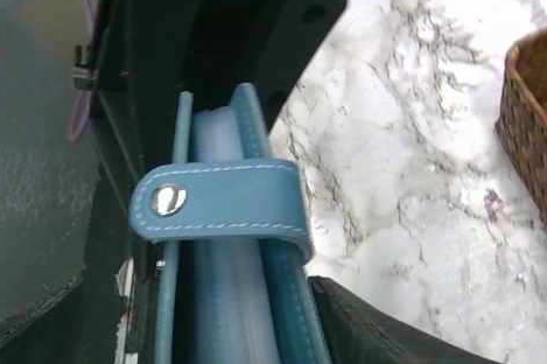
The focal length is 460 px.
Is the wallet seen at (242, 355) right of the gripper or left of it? right
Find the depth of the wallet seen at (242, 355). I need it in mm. 110
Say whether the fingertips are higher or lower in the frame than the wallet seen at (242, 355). higher
